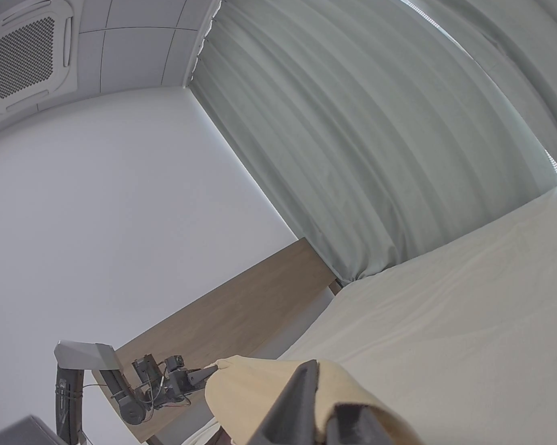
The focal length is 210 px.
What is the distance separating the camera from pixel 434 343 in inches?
13.55

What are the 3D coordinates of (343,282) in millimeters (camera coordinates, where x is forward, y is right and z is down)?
(1410, 463, 429)

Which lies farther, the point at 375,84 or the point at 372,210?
the point at 372,210

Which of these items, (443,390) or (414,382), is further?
(414,382)

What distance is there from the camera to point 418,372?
0.302 metres

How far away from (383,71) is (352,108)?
0.817 ft

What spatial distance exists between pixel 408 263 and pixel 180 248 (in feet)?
4.265

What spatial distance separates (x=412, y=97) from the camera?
78.2 cm

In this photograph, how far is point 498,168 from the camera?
1.963 feet

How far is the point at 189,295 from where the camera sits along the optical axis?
1.077 m

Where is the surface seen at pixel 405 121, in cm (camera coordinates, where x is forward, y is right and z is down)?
(84.5, 57.7, -50.5)

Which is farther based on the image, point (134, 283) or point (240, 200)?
point (240, 200)

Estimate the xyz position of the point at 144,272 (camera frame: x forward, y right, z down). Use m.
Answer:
(1.044, -0.738, 0.243)

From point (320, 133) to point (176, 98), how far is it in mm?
1610

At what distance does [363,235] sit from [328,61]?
1.045m

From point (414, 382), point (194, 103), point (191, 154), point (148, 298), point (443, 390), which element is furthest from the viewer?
point (194, 103)

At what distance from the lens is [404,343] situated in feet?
1.404

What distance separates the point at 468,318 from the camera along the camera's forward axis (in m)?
0.329

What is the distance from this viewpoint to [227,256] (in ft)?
4.264

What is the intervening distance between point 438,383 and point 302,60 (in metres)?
1.541

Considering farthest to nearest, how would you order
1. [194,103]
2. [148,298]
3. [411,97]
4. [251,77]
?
[194,103], [251,77], [148,298], [411,97]

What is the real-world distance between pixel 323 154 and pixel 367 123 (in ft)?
1.102

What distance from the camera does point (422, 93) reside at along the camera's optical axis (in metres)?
0.746
